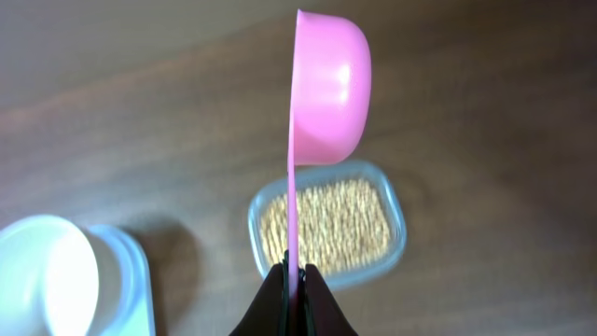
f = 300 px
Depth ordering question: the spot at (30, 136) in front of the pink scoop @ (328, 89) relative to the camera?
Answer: no
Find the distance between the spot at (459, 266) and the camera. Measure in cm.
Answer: 35.0
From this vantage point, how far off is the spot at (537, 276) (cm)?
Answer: 33.5
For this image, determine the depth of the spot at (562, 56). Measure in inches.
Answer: 15.9
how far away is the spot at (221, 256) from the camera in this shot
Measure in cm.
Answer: 39.7
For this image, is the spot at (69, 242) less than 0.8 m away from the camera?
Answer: yes
